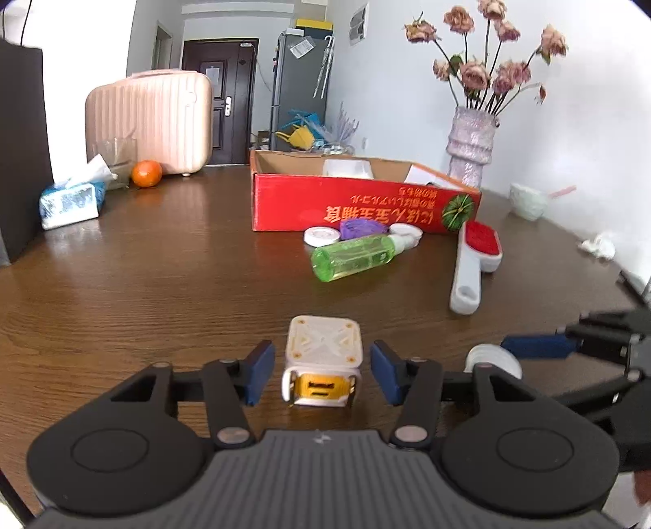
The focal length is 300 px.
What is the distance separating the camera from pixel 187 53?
3.409m

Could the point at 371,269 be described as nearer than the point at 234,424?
No

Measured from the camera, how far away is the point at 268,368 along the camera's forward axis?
12.2 cm

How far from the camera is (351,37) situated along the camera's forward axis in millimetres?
1974

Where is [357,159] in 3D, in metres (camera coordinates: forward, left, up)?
(0.552, -0.066, 0.216)

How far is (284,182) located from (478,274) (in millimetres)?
227

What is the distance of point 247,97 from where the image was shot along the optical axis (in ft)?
13.244

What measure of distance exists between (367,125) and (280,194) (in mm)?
1880

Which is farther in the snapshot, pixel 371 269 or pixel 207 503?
pixel 371 269

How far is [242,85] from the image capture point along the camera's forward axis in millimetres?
3928

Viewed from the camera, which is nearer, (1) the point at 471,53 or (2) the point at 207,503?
(2) the point at 207,503

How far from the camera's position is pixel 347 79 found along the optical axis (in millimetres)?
2236

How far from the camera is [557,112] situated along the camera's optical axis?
56.9cm

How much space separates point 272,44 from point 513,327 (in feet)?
16.447

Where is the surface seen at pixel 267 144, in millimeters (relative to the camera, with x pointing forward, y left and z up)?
(3527, 695, 1596)

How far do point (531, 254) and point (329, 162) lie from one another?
1.256ft

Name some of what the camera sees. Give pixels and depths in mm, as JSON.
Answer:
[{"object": "plug adapter", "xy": [321, 359], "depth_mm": 138}, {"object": "table", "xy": [162, 285], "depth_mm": 240}]

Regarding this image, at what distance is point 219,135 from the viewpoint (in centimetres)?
424.0
